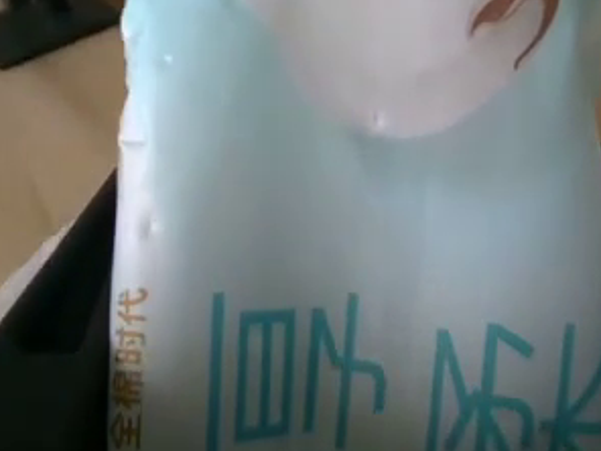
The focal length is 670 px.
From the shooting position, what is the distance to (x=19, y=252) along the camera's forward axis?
0.552 meters

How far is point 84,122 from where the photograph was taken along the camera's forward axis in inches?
28.15

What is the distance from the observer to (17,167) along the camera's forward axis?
2.185 feet

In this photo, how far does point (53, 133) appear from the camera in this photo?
71.1 centimetres

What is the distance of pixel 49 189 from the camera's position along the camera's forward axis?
0.620 meters
